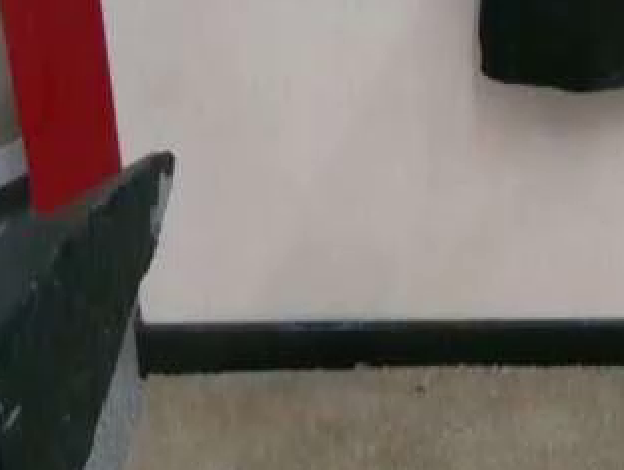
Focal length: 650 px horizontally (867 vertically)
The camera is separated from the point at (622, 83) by 62.1 cm.
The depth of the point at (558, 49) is 60.5 cm.
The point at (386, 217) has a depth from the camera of 74.3 cm.
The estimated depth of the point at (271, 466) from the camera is 74.1 cm.
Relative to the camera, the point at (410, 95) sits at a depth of 67.9 cm.
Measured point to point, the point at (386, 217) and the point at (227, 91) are 20.8 cm apart.
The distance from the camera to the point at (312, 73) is 67.3 cm.
